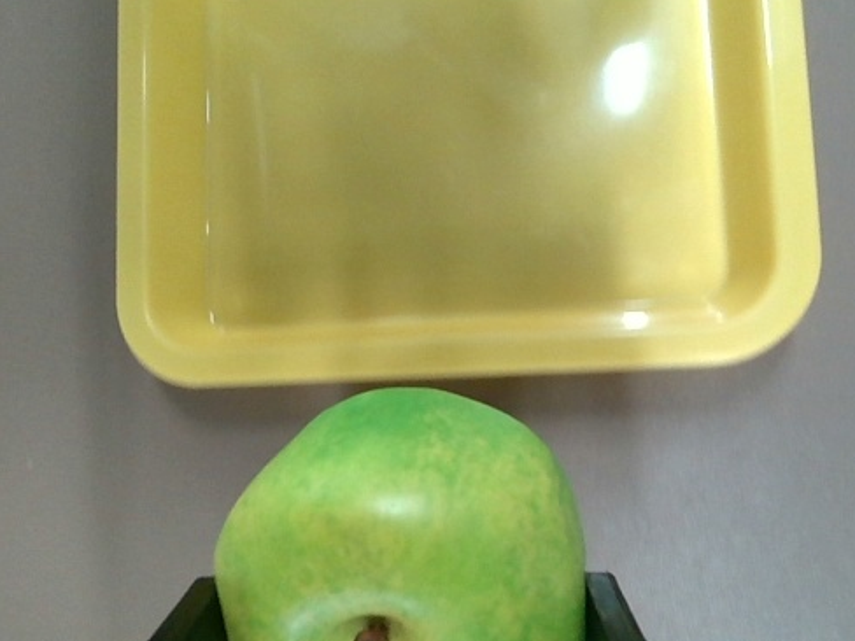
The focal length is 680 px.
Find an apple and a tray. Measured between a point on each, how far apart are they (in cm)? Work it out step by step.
Apple: pixel (398, 571), depth ≈ 11.4 cm
Tray: pixel (430, 151), depth ≈ 27.8 cm
Gap in the image plane ≈ 11.8 cm
Depth gap = 27.8 − 11.4 = 16.4 cm
Distance = √(gap in the image plane² + depth gap²) = √(11.8² + 16.4²) = 20.2 cm
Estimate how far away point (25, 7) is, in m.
0.333
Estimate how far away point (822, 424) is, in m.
0.245
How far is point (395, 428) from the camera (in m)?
0.128
